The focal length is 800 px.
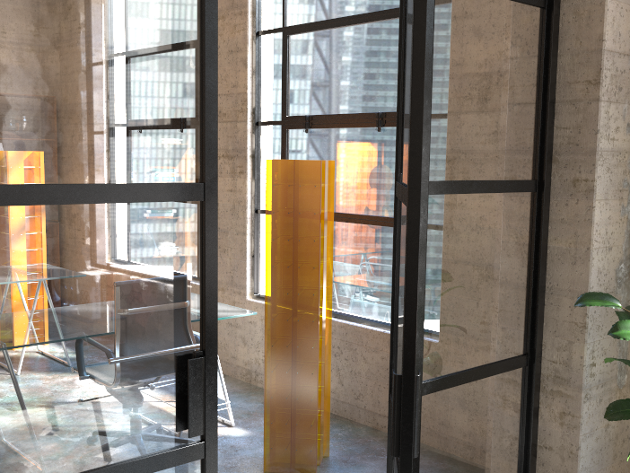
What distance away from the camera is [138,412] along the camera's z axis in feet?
7.15

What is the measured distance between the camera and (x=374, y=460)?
171 inches

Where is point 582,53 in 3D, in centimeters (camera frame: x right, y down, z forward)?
(109, -75, 325)

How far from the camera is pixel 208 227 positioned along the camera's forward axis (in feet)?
7.44

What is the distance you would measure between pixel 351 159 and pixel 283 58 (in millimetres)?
951

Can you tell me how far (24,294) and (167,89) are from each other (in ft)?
2.15

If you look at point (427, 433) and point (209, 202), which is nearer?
point (209, 202)

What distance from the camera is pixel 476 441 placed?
3243 mm

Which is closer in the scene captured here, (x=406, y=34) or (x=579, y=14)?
(x=406, y=34)

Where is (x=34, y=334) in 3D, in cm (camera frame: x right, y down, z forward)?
(-69, 24, 197)

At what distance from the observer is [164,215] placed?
2184 millimetres

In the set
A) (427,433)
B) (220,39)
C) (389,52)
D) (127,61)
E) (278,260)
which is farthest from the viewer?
(220,39)

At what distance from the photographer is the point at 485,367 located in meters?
3.23

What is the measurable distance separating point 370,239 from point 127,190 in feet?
9.69

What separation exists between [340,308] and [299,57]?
1.69 metres

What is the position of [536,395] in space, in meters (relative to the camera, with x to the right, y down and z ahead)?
(0.97, 0.70, 3.46)

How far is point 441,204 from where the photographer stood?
2.96 metres

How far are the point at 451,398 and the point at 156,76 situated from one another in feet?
5.68

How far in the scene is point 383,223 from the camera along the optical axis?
15.8ft

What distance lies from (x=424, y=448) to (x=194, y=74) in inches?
65.9

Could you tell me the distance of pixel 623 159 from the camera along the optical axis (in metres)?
3.36

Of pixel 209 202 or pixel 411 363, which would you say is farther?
pixel 209 202

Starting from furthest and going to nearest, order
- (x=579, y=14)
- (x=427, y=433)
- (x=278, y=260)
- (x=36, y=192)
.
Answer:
(x=278, y=260) → (x=579, y=14) → (x=427, y=433) → (x=36, y=192)
